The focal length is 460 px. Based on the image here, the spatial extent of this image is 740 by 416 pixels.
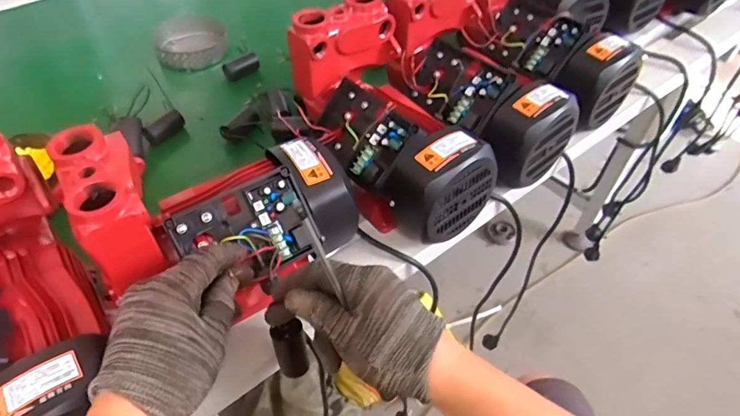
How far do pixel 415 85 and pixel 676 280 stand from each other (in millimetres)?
1326

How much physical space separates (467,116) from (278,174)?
9.87 inches

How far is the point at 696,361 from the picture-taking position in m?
1.28

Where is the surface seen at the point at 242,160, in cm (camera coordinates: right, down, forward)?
(-19.0, -7.0, 67.4)

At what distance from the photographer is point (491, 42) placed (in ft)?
2.24

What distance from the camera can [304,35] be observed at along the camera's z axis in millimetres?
489

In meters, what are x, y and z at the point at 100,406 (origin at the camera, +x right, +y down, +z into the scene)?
(-0.167, 0.123, 0.274)

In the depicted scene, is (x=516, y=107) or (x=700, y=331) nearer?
(x=516, y=107)

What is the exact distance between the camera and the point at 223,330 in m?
0.33

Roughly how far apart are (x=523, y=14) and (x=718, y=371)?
1133 millimetres

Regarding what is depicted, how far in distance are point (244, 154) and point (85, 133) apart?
1.014 feet

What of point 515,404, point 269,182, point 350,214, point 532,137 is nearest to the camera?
point 515,404

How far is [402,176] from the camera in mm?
481

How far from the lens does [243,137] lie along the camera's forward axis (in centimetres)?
65.6

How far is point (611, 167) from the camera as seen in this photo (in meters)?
1.29

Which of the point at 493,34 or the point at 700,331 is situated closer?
the point at 493,34

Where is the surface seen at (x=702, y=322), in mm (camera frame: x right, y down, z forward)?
(880, 304, 1299)

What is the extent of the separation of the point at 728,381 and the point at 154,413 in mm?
1464

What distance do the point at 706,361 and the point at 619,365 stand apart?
0.662ft

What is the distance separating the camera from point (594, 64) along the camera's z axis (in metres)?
0.62

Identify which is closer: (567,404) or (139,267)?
(139,267)

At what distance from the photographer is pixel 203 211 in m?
0.41

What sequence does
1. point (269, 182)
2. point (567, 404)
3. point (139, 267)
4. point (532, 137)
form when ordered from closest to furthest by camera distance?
point (139, 267) → point (269, 182) → point (532, 137) → point (567, 404)
